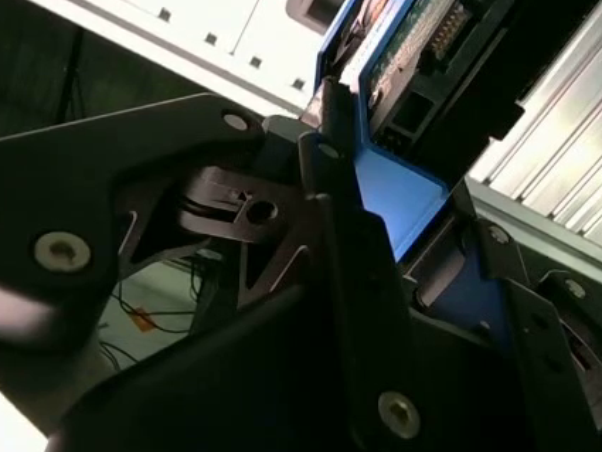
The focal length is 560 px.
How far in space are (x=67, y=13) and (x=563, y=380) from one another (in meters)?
0.46

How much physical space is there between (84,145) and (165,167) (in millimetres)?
13

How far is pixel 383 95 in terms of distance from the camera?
13.7cm

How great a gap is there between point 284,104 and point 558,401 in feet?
1.38

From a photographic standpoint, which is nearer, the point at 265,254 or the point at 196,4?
the point at 265,254

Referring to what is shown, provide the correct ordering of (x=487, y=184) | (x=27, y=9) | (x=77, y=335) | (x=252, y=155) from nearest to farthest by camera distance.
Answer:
(x=77, y=335), (x=252, y=155), (x=487, y=184), (x=27, y=9)

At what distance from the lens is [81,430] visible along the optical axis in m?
0.06

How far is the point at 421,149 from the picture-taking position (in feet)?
0.43

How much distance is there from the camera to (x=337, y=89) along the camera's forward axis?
0.15 m

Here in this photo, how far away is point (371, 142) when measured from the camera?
13.1cm

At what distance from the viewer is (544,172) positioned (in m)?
0.50

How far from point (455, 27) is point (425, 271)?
0.191ft

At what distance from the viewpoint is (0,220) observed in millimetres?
73

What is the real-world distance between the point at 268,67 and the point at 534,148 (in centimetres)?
24.8

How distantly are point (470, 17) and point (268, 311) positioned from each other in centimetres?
7.7

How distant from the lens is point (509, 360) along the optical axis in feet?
0.29

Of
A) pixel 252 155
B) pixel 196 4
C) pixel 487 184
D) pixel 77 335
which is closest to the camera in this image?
pixel 77 335

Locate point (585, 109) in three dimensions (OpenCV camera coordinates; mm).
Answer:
(248, -101, 465)

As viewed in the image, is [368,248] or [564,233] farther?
[564,233]

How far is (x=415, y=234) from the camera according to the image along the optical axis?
14.0 cm

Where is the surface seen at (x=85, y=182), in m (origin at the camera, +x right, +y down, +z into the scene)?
(-0.031, -0.006, 0.083)

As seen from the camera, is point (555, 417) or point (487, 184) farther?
point (487, 184)

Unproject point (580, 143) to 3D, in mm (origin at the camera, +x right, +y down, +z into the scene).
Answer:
(252, -74, 483)
